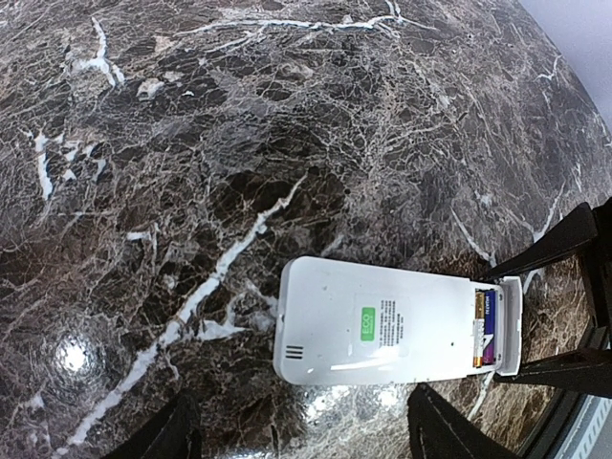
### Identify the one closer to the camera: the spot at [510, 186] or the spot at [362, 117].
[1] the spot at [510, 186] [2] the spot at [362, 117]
[2]

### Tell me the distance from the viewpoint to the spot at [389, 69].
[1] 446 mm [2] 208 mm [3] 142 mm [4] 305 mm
[2]

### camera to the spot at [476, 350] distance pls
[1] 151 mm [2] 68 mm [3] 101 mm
[1]

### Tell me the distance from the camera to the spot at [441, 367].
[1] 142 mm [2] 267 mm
[1]

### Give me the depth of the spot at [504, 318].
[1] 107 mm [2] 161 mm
[2]

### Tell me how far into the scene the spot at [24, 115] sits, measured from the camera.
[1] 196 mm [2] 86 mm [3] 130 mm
[3]

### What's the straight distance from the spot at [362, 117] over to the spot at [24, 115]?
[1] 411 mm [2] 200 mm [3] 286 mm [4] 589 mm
[2]

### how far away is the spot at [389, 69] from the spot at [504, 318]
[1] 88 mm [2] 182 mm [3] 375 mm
[2]

